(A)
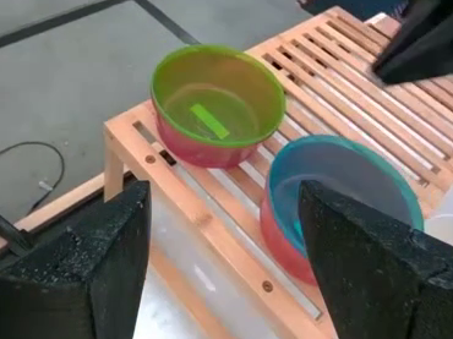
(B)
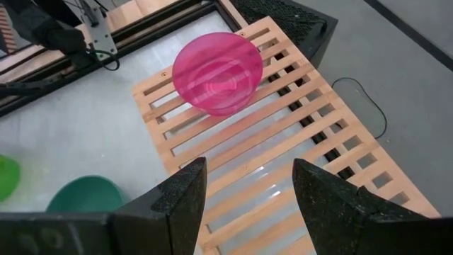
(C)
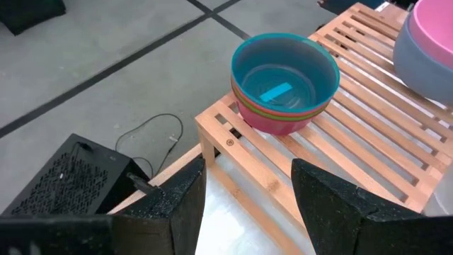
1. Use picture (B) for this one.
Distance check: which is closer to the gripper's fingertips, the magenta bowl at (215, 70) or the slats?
slats
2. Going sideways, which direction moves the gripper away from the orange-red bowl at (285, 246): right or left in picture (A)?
left
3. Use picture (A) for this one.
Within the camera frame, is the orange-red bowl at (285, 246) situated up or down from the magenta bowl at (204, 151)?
down
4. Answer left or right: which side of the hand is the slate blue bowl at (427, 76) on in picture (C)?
right
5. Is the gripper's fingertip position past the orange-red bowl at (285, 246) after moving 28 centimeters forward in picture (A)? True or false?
True
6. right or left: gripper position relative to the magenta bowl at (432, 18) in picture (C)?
left
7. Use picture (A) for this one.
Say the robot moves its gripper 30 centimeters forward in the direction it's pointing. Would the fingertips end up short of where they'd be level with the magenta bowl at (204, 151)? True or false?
False
